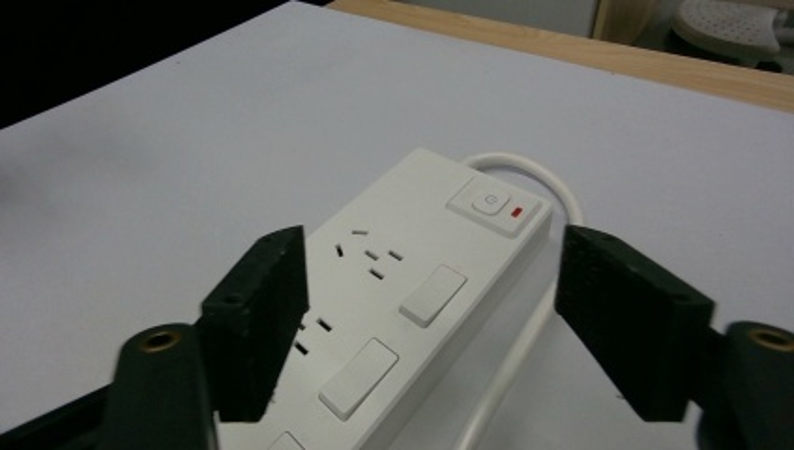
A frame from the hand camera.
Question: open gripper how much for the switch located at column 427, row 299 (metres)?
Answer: 0.013 m

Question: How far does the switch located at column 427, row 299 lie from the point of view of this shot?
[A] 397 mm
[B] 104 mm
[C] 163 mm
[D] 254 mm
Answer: [C]

